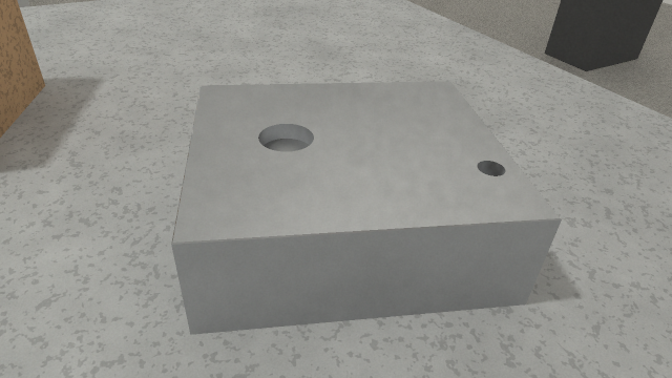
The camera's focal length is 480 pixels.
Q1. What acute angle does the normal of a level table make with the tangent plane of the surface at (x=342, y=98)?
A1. 90 degrees

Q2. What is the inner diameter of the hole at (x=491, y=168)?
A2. 13 millimeters

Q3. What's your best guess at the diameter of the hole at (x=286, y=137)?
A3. 28 millimeters

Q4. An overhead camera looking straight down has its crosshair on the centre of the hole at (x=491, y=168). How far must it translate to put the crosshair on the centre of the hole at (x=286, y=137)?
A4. 101 millimeters

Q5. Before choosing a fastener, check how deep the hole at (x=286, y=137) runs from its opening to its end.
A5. 9 millimeters

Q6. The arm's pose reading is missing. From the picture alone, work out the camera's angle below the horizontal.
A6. 36 degrees

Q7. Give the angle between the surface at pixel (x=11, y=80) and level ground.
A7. 90 degrees

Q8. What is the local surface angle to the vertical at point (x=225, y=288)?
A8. 0 degrees

